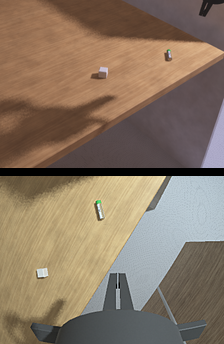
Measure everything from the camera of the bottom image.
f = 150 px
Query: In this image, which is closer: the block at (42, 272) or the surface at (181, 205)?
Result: The block at (42, 272)
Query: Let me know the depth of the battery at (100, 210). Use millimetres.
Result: 378 millimetres
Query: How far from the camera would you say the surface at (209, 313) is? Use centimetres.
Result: 41.6 centimetres
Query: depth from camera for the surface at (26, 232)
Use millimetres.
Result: 437 millimetres
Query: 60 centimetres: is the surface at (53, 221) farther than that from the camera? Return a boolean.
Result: False
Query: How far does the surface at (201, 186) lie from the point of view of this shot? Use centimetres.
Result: 102.0 centimetres
